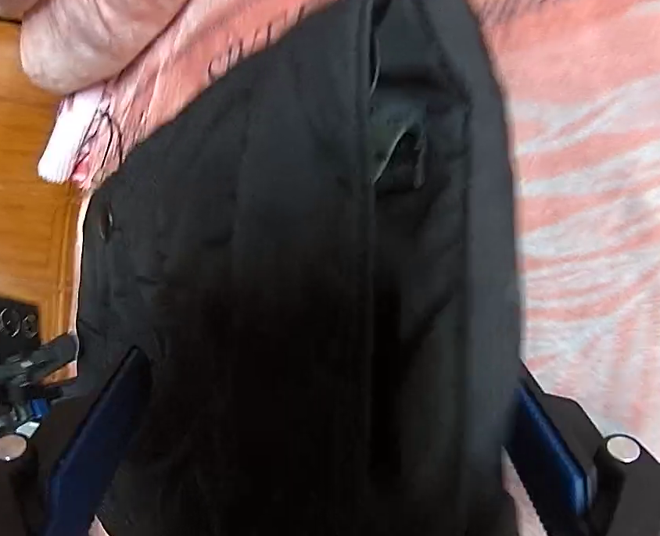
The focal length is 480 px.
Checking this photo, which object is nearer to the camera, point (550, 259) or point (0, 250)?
point (550, 259)

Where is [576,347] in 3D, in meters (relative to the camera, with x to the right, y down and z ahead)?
(0.071, 0.024, 0.125)

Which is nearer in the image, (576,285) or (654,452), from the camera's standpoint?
(654,452)

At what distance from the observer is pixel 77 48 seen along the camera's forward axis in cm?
55.8

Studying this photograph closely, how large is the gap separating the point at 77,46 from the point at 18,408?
0.51 metres

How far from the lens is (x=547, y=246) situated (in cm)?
13.5

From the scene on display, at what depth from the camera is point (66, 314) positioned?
5.806 feet

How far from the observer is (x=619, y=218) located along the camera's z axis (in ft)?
0.38

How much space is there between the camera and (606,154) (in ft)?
0.39

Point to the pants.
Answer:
[313,323]

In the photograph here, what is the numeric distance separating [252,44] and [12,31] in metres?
2.14

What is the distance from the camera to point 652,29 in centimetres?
10.5

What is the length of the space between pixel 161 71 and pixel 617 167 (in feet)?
1.65

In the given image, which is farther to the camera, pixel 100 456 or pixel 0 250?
pixel 0 250

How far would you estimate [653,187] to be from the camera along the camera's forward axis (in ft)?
0.35

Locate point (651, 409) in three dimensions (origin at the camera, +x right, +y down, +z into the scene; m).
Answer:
(0.086, 0.040, 0.104)

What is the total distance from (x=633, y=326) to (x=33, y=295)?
203.4 cm

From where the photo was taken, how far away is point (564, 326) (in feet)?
0.42
